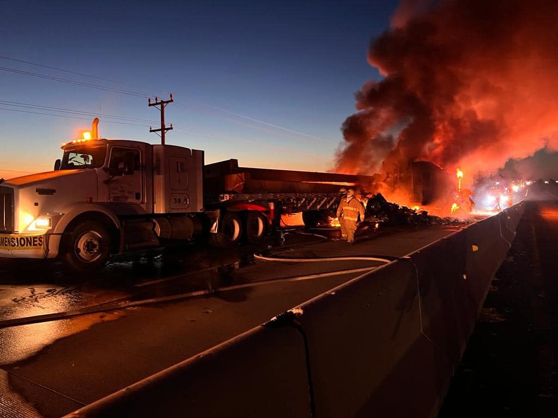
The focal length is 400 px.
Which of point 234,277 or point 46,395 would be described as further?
point 234,277

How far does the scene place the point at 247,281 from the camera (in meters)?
7.04

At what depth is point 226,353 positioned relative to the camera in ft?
5.00

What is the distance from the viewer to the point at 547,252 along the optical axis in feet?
33.4

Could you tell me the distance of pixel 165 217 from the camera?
10.1m

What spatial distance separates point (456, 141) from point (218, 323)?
27.7 metres

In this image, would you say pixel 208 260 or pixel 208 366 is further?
pixel 208 260

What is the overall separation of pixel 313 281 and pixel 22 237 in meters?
5.48

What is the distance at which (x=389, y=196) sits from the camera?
932 inches

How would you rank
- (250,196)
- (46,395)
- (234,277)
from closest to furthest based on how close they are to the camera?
(46,395) < (234,277) < (250,196)

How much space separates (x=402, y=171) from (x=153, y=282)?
2079cm

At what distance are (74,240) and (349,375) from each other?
7.28 m

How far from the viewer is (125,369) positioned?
140 inches

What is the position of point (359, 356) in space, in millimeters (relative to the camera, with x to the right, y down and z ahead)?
(457, 839, 2268)

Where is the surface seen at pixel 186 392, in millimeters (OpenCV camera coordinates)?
(-308, 607, 1319)

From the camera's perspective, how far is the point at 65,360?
378 cm

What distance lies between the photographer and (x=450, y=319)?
150 inches

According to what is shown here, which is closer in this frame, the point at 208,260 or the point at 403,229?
the point at 208,260

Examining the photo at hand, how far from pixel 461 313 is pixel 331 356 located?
279 centimetres

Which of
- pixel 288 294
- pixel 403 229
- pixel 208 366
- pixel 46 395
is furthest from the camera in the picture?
pixel 403 229

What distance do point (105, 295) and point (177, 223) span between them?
419 centimetres

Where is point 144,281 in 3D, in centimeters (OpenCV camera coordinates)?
(-242, 130, 716)

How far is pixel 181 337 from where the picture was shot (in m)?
4.32
